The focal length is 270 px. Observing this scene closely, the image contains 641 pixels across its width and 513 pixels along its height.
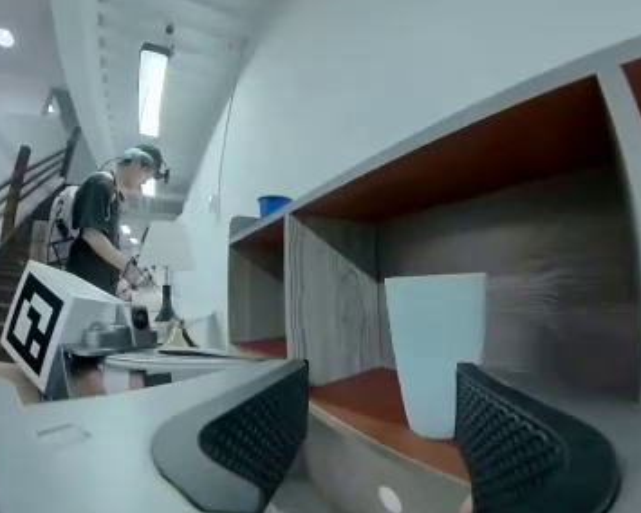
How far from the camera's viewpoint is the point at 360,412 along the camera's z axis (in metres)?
0.234

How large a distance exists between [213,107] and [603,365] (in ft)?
9.555

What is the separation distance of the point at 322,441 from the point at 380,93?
65.2cm

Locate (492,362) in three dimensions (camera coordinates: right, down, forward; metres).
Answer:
(0.162, 0.108, 0.224)

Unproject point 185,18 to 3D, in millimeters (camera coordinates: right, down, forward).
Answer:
(-1008, -1545, 1443)

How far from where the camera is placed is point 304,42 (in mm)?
700

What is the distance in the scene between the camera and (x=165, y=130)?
2784mm

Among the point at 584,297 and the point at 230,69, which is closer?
the point at 584,297

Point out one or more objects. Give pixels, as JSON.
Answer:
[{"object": "cup", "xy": [436, 347]}]

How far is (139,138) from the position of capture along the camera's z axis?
289.8 centimetres

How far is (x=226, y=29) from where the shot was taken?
157.3 centimetres

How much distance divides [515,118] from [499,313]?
184 millimetres

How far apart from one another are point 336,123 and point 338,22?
0.996ft

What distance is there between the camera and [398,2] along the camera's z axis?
0.359 meters

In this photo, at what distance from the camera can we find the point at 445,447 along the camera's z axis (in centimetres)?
15.6

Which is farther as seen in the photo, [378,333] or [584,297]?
[378,333]

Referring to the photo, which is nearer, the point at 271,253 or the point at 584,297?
the point at 584,297

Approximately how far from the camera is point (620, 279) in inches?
5.05
